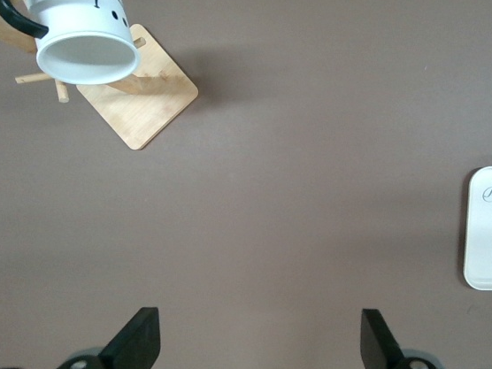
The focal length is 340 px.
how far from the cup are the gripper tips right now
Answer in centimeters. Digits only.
31.7
